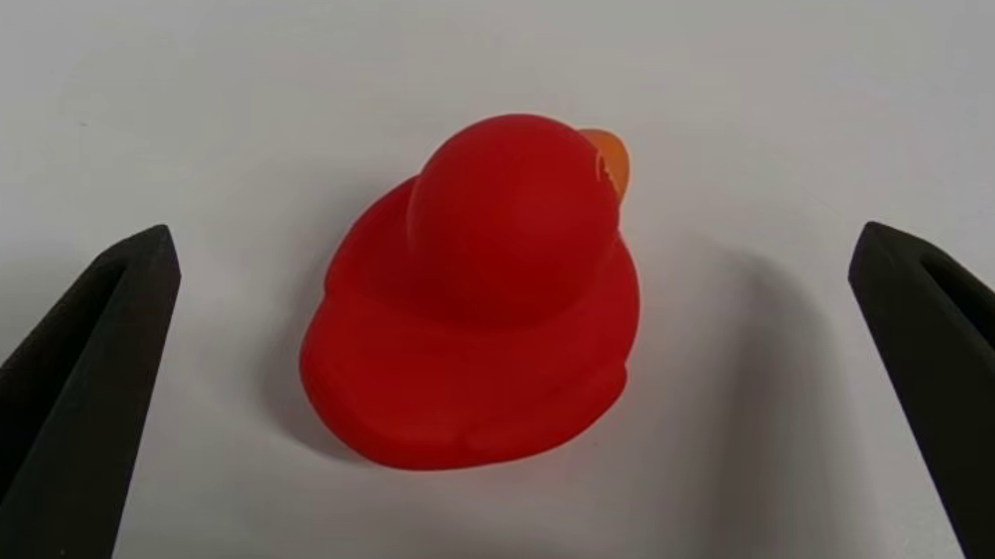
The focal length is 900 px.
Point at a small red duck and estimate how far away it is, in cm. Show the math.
Location: (473, 328)
Endpoints: (453, 137), (480, 463)
Size in pixels = √((480 - 453)² + (463 - 137)²) = 327 px
Physical size ≈ 4.4 cm
Depth = focal length · physical size / size in pixels = 900 · 4.4 / 327 = 12.1 cm
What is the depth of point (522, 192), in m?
0.107
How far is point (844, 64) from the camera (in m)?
0.154
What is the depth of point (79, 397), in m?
0.085
